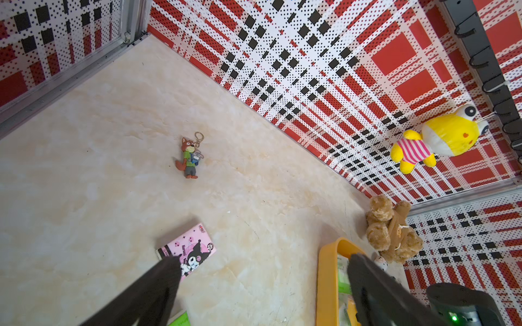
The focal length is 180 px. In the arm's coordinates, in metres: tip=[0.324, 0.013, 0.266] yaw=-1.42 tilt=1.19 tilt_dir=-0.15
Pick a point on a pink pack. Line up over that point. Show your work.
Pink pack: at (193, 246)
Going straight down, the gripper lands at: (157, 288)
Gap right in the picture ≈ 0.030 m
Gap up in the picture ≈ 0.052 m
Picture right, in the arm's axes = (cos(yaw), sin(yaw)) = (cos(-1.42), sin(-1.42)) = (0.150, -0.989)
Picture up, in the arm's axes = (-sin(yaw), cos(yaw)) = (0.989, 0.150)
Move = gap right × picture right + gap up × picture up = 0.030 × (0.150, -0.989) + 0.052 × (0.989, 0.150) = (0.056, -0.022) m
Target = tip + move = (0.324, 0.013) + (0.056, -0.022) = (0.380, -0.009) m
Length of the move = √(0.056² + (-0.022)²) = 0.060 m
Already lined up (within 0.02 m)? 0.060 ≥ 0.02, so no
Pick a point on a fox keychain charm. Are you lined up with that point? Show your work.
Fox keychain charm: at (193, 155)
Going straight down, the gripper lands at: (157, 288)
Gap right in the picture ≈ -0.003 m
Gap up in the picture ≈ 0.207 m
Picture right, in the arm's axes = (cos(yaw), sin(yaw)) = (cos(-1.42), sin(-1.42)) = (0.150, -0.989)
Picture up, in the arm's axes = (-sin(yaw), cos(yaw)) = (0.989, 0.150)
Move = gap right × picture right + gap up × picture up = -0.003 × (0.150, -0.989) + 0.207 × (0.989, 0.150) = (0.204, 0.034) m
Target = tip + move = (0.324, 0.013) + (0.204, 0.034) = (0.528, 0.047) m
Length of the move = √(0.204² + 0.034²) = 0.207 m
Lined up (within 0.02 m)? 0.207 ≥ 0.02, so no
